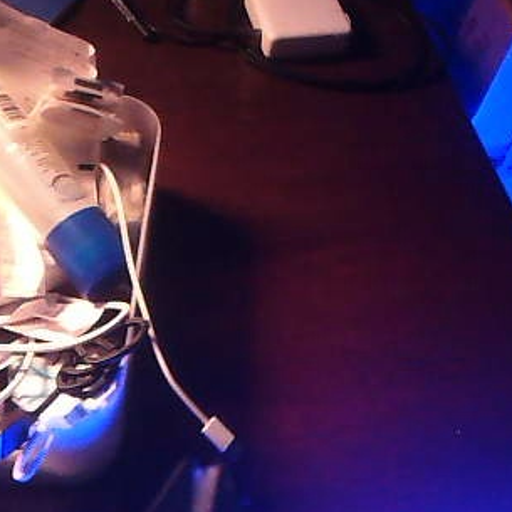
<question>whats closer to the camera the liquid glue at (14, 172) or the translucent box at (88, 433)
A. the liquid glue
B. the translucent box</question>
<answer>B.</answer>
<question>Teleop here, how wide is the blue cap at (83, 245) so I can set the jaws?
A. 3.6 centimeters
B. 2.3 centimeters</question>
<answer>A.</answer>
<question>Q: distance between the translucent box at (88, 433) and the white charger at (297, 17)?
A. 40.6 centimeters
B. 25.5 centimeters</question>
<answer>A.</answer>
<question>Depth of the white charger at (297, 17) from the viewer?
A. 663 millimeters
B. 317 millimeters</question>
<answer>A.</answer>
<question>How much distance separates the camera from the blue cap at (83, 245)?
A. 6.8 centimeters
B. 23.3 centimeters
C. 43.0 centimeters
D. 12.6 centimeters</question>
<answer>C.</answer>
